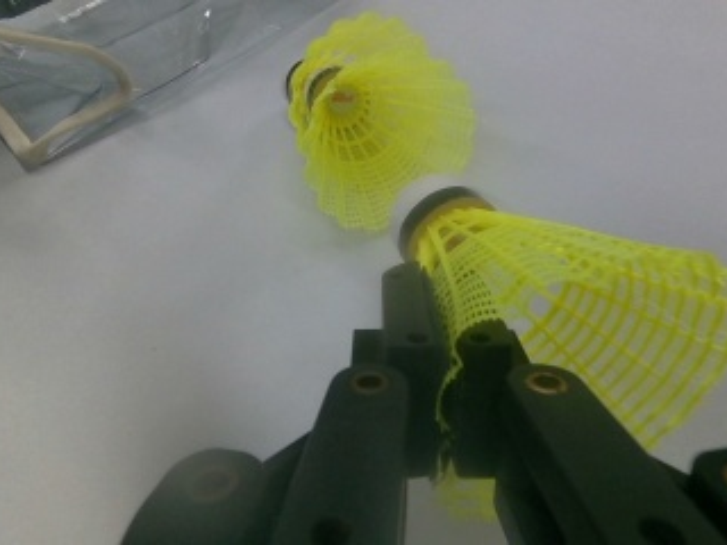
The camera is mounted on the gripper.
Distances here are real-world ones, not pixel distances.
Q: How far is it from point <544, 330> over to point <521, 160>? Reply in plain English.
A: Just about 98 millimeters.
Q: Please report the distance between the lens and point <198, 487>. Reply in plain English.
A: I'd say 56 millimeters.
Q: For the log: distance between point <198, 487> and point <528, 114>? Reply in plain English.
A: Close to 207 millimeters.
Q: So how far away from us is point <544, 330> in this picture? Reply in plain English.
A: Looks like 124 millimeters.
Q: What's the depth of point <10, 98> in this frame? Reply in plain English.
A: I'd estimate 326 millimeters.
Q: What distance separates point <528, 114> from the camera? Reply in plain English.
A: Roughly 216 millimeters.
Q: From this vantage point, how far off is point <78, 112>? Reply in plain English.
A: Its depth is about 278 millimeters.
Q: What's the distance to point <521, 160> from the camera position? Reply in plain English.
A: Point <521, 160> sits about 199 millimeters away.
